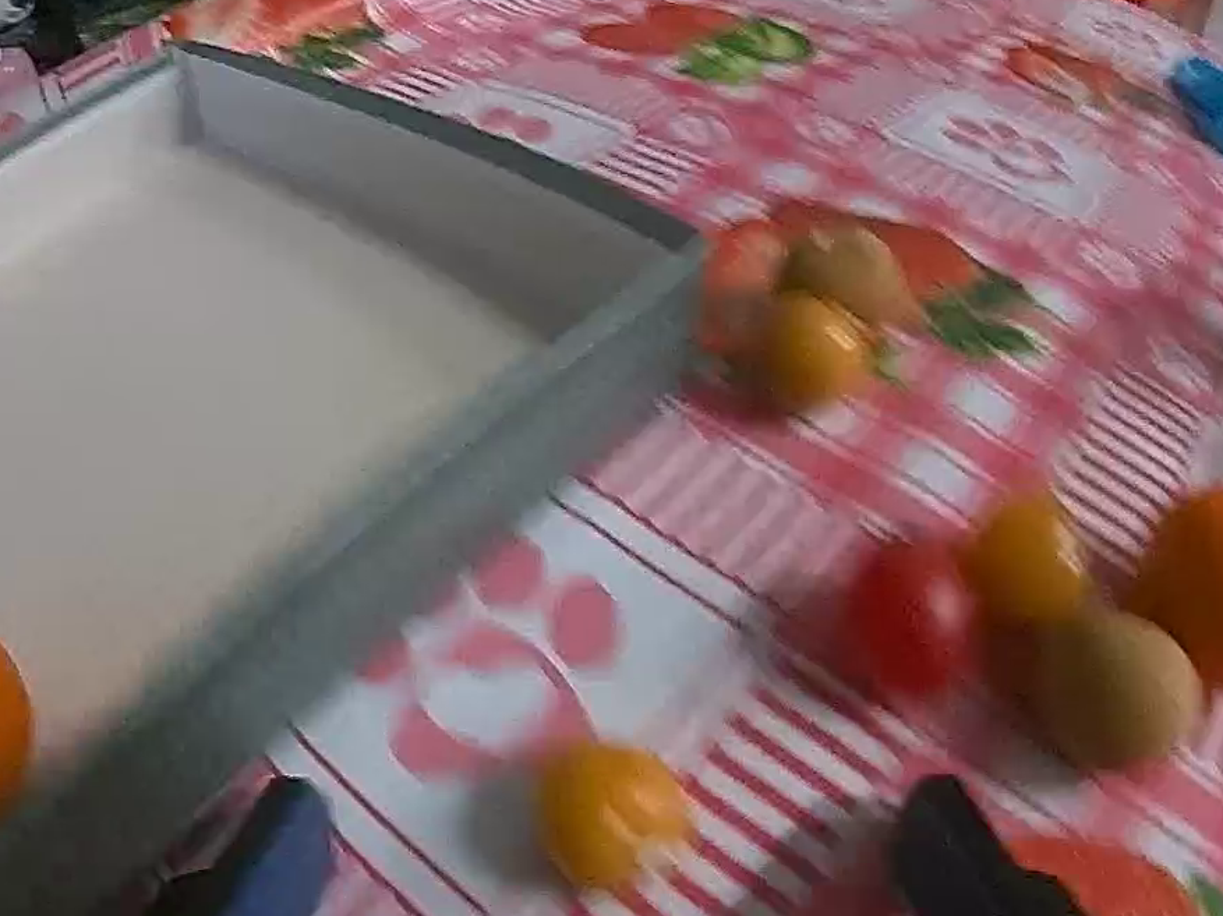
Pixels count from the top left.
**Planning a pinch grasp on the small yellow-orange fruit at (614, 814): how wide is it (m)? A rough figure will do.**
Probably around 0.02 meters.

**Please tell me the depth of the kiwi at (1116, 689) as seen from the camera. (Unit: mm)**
The depth is 113 millimeters.

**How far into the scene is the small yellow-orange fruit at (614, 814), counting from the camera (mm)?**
It's 107 millimeters away.

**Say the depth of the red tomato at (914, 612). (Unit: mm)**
The depth is 122 millimeters.

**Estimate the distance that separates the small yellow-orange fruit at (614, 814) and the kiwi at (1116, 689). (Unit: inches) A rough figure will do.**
approx 3 inches

